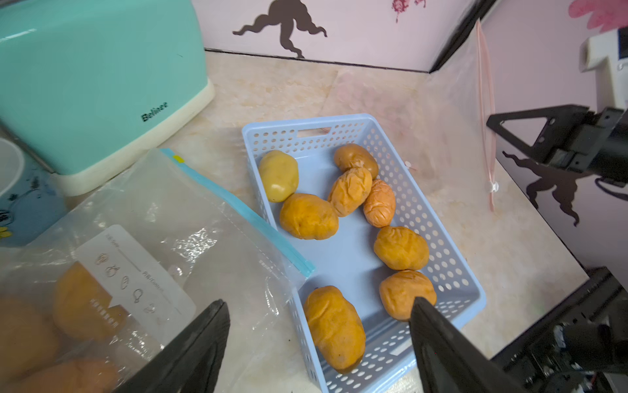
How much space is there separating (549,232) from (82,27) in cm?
90.2

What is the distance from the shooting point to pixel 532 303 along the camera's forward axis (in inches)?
16.57

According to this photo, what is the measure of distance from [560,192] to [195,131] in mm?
917

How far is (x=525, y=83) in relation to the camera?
0.646 meters

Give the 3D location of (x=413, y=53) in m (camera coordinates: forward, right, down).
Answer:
(0.790, 0.348, -0.453)

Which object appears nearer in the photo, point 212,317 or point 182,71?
point 212,317

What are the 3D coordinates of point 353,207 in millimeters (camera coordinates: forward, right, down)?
(361, 61, 30)

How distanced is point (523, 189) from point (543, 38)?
39.6 cm

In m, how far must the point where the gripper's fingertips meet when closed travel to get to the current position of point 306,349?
0.179

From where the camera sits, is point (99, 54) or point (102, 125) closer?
point (99, 54)

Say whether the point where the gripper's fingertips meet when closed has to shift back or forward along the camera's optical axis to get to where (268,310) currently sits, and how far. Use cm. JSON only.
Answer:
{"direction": "forward", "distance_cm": 13.1}

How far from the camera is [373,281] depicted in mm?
349

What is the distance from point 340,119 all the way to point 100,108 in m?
0.322

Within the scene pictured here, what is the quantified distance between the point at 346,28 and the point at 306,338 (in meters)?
0.705

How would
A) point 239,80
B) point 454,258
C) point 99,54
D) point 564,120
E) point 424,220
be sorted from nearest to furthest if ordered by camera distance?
point 99,54, point 564,120, point 454,258, point 424,220, point 239,80

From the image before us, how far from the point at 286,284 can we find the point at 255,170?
13.7 cm

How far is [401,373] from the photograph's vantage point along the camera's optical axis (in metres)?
0.220

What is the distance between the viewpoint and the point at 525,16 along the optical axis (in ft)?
2.078

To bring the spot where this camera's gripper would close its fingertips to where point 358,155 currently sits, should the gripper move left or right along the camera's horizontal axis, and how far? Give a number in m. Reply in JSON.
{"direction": "right", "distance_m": 0.077}

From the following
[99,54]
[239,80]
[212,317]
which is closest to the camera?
[212,317]

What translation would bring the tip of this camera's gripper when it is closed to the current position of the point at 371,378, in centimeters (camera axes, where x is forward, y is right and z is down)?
(12.5, 5.5, 12.8)

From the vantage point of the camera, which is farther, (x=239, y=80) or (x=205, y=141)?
(x=239, y=80)

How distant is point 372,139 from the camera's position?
1.430 ft

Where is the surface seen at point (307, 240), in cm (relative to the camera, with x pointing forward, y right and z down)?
(34.6, -1.5, 7.7)

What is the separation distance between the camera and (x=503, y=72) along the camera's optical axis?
27.29 inches

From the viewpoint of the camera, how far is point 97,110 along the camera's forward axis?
0.249m

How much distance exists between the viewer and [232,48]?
0.550 m
